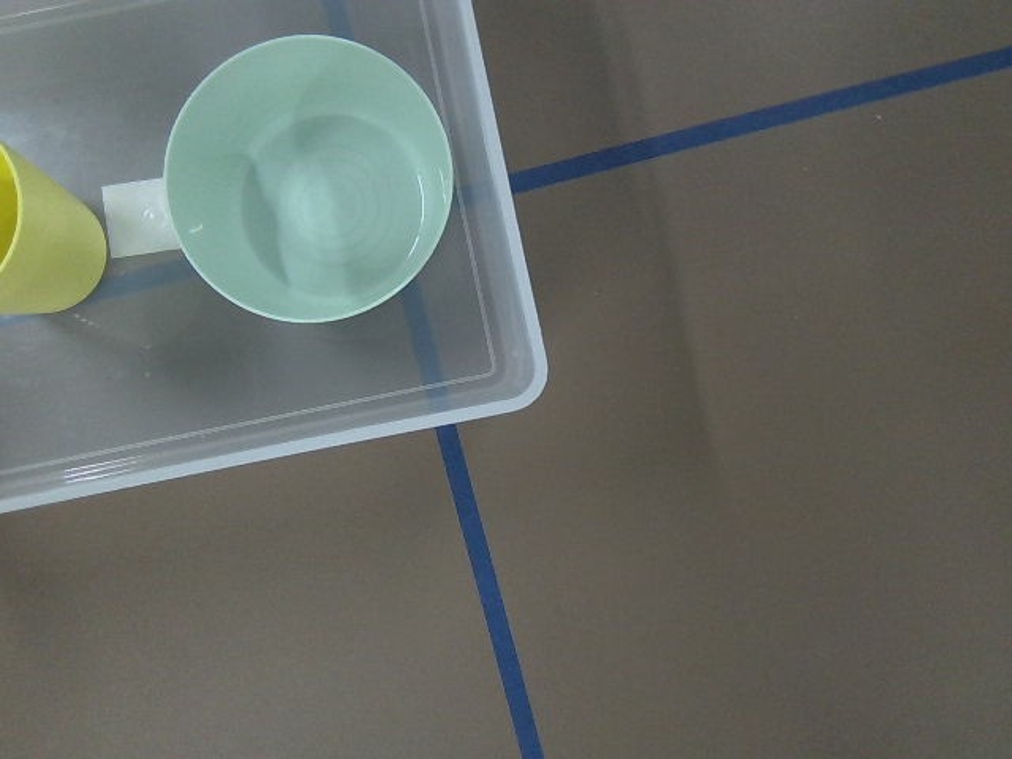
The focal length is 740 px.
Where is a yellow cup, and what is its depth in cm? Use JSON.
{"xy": [51, 236], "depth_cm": 29.1}
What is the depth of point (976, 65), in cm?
35.9
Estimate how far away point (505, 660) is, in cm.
34.8
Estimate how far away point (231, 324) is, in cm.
34.9
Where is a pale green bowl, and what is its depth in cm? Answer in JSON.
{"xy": [310, 166], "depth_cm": 35.0}
